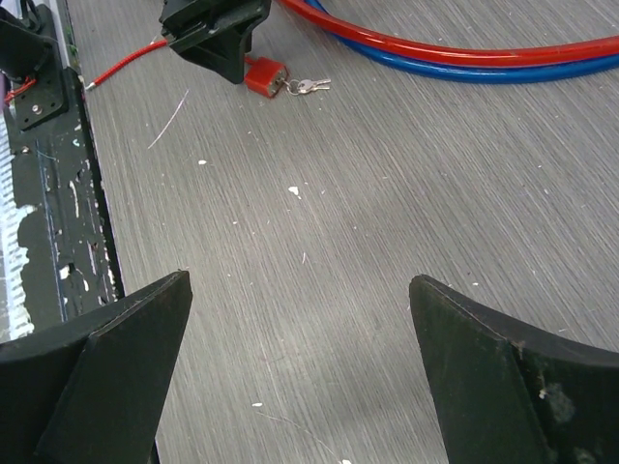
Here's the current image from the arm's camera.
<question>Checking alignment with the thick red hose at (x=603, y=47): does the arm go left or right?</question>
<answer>Right.</answer>
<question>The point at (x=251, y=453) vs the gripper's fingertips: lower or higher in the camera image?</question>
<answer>Lower.</answer>
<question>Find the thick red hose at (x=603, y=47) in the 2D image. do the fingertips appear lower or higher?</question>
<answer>Lower.</answer>
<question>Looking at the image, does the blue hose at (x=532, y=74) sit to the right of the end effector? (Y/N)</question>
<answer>Y.</answer>
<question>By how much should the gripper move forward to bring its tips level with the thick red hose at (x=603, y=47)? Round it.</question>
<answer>About 8 in.</answer>
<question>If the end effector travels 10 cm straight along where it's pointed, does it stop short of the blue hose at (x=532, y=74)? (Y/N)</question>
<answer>Y.</answer>
